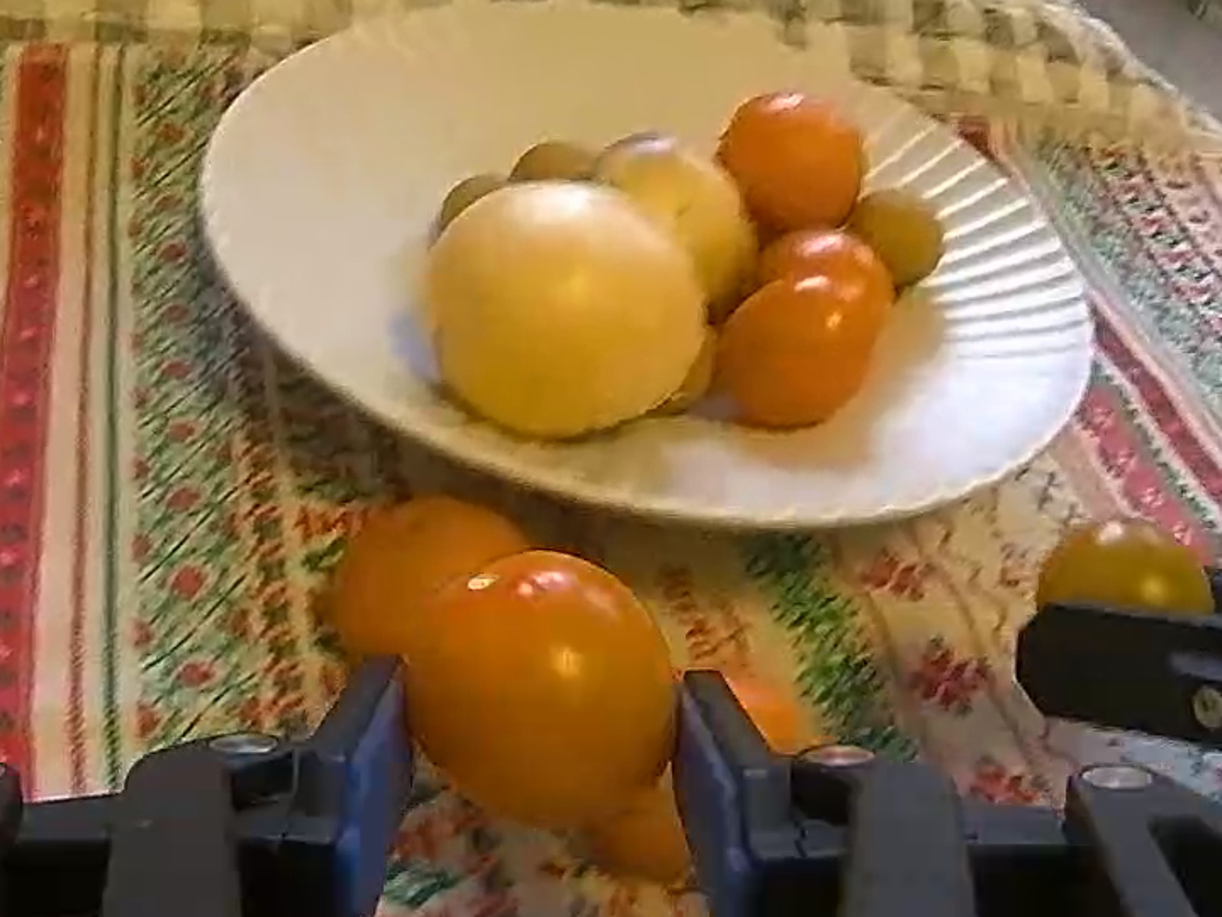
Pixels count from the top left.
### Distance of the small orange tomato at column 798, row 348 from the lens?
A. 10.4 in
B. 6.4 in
A

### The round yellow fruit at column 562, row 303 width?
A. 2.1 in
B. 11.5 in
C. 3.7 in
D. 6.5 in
A

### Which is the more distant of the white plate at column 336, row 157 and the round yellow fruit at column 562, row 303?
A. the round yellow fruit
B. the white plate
B

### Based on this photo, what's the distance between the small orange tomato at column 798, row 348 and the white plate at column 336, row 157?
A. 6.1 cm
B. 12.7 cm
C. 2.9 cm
B

